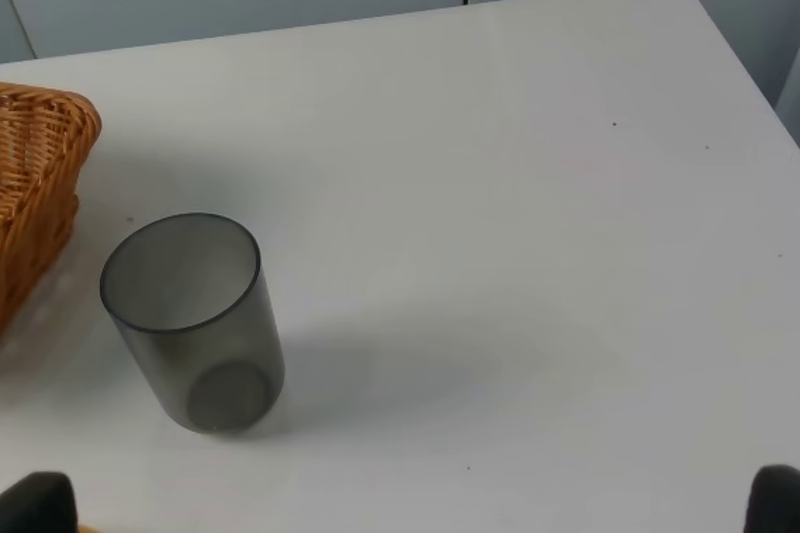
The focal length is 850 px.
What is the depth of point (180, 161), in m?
0.553
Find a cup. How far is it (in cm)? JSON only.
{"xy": [182, 284], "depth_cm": 39.6}
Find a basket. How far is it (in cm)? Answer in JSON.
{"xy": [10, 144], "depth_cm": 50.4}
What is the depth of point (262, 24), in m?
0.754
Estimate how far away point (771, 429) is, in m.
0.410
